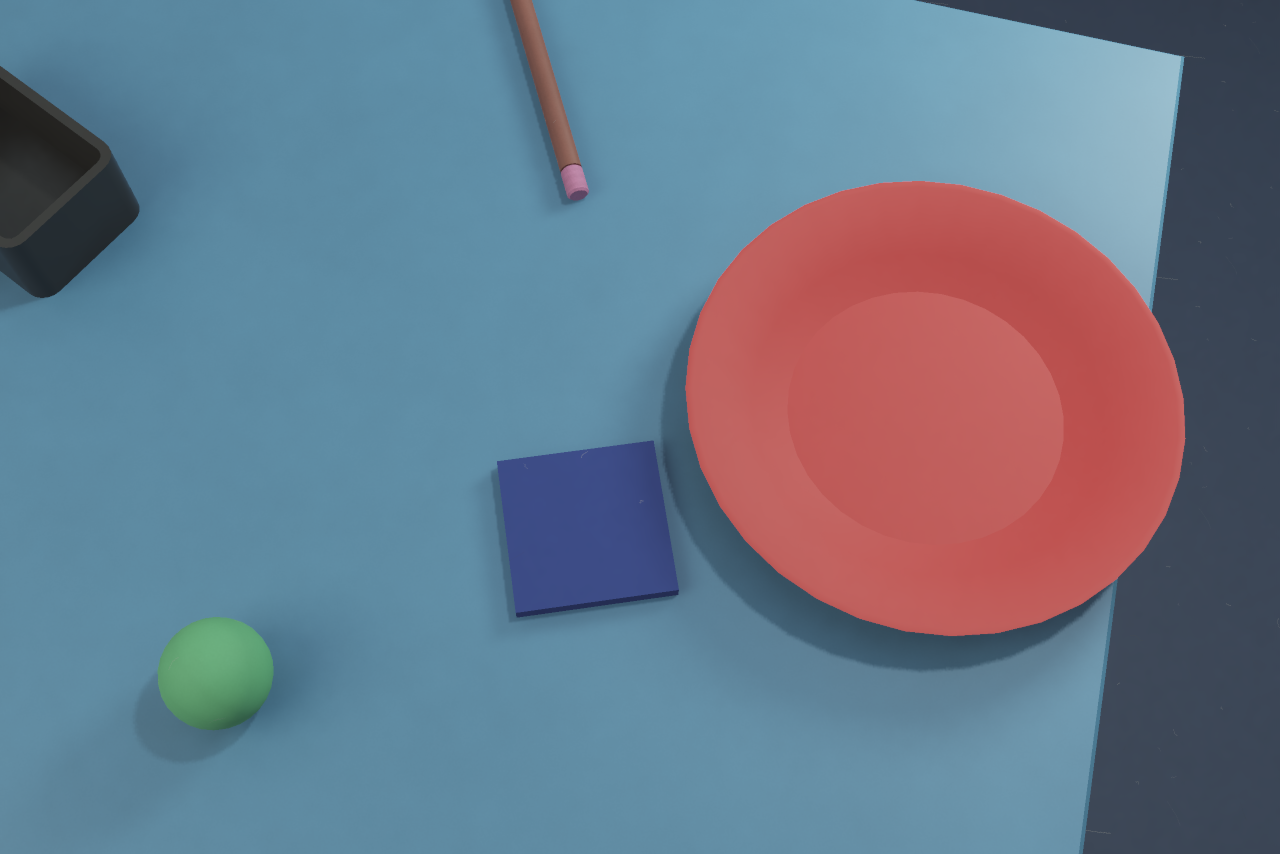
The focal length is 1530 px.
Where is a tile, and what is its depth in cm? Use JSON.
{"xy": [586, 529], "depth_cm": 62.6}
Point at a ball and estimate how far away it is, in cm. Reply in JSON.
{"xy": [215, 673], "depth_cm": 56.4}
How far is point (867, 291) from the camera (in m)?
0.68
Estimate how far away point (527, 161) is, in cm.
70.4
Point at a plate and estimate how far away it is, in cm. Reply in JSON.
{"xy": [935, 408], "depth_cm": 65.4}
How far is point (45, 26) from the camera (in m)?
0.73
